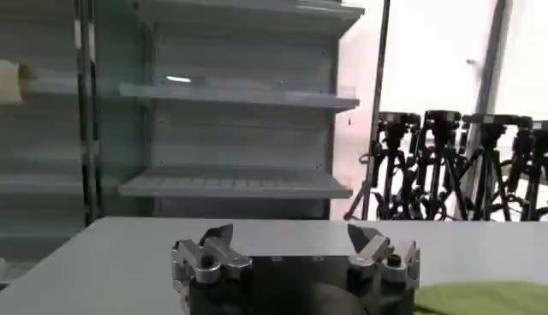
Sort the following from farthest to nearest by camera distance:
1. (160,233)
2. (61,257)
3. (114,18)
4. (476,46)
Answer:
(476,46), (114,18), (160,233), (61,257)

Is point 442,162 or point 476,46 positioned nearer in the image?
point 442,162

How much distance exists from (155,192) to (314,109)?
2.809 feet

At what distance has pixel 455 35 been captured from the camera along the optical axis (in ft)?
5.690

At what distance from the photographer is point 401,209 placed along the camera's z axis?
1285 mm

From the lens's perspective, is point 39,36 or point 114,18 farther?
point 39,36

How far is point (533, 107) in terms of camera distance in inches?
71.68

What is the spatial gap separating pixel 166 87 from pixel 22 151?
871mm

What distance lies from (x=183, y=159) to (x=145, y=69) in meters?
0.457

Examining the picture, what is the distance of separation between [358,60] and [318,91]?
32.1cm

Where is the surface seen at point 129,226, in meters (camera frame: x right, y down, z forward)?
(-0.289, 0.130, 0.559)

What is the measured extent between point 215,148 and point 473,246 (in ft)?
3.724

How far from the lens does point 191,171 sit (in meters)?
1.310

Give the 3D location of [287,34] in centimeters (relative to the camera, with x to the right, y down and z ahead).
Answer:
(6.1, -62.5, 139.3)

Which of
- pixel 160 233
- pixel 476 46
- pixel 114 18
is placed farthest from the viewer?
pixel 476 46

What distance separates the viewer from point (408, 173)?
3.951ft

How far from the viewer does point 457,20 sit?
1722 millimetres

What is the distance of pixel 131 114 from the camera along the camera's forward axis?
1183 mm

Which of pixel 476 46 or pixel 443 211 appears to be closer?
pixel 443 211

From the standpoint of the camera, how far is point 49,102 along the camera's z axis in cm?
130.1

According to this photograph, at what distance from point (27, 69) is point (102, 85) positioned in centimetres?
31.4

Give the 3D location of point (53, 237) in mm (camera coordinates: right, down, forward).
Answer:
(-1071, 370, 1354)

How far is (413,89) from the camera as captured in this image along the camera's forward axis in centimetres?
174.7
